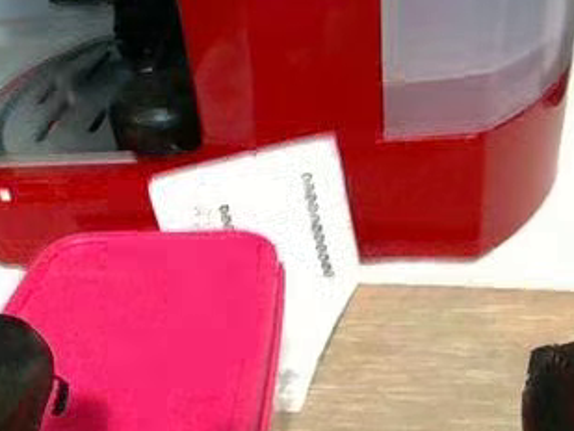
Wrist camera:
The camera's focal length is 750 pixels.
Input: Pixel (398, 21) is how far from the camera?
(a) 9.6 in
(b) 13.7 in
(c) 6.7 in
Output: (a)
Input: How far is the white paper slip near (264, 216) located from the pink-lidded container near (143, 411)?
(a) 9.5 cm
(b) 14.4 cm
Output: (b)
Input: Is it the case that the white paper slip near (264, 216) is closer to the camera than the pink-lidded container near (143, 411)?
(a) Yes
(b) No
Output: (b)
